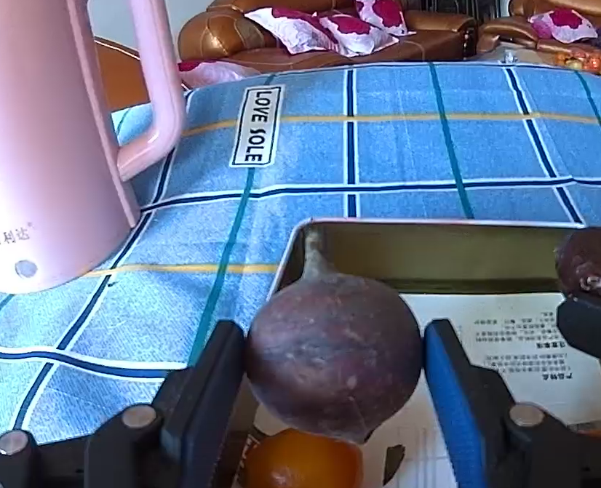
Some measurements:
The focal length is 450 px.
What depth does the camera see the tin box @ <423, 248> at?
About 21.3 cm

Which is at less depth: the spot at pixel <530, 176> or the purple stemmed fruit @ <334, 364>?
The purple stemmed fruit @ <334, 364>

The spot at pixel <340, 226>: less than 9 cm from camera?
No

How far away does the spot at pixel <207, 91> sit from the point where this was shot?
About 39.7 cm

